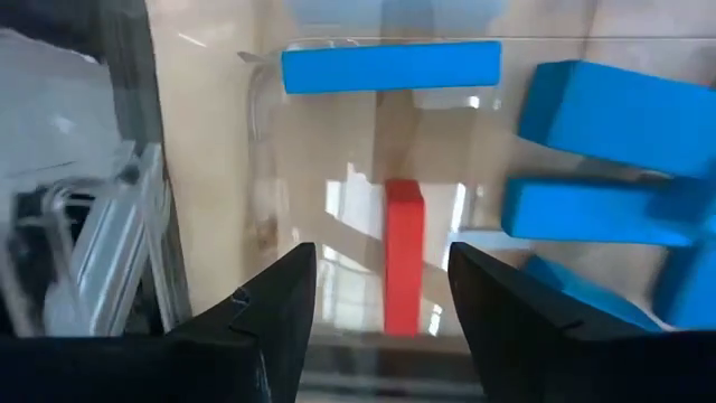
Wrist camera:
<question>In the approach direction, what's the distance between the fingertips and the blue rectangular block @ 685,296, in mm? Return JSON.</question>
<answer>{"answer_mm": 39}</answer>
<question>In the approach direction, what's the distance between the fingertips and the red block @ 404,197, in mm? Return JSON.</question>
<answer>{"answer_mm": 36}</answer>
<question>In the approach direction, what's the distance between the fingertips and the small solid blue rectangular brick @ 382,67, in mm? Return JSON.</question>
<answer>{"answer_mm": 38}</answer>
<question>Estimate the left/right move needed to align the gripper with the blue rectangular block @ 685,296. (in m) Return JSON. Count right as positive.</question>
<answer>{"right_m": 0.135}</answer>
